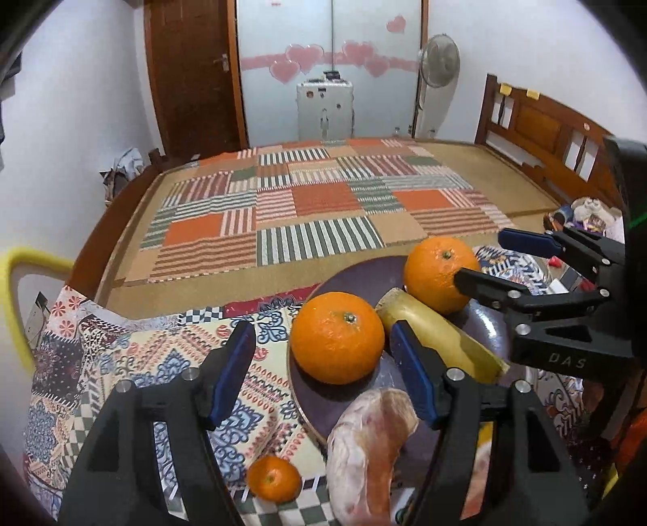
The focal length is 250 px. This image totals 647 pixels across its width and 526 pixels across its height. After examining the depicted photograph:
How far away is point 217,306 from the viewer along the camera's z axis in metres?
0.444

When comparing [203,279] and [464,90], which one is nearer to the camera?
[203,279]

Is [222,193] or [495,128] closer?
[222,193]

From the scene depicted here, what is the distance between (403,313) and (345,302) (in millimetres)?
46

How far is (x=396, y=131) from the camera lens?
1.895 m

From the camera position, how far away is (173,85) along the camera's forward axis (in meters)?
1.587

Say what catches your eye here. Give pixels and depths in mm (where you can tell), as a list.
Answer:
- purple plate (356, 275): 222 mm
- patterned cloth (121, 364): 169 mm
- yellow banana (441, 340): 150 mm
- smaller orange (274, 478)

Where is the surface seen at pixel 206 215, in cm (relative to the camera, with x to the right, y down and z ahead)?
(-34.9, -13.5, 66.7)

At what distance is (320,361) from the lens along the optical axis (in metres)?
0.140

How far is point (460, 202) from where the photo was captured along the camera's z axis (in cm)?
70.9

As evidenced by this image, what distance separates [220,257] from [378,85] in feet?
6.150

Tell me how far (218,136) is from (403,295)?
254.1cm

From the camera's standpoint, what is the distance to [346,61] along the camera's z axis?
4.690 feet

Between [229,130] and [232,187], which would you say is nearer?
[232,187]

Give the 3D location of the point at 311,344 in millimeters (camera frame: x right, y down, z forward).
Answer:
(-8, 50, 143)

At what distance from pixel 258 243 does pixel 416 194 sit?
1.666 feet

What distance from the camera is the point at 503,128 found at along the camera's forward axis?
40.64 inches

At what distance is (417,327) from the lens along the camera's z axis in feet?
0.525
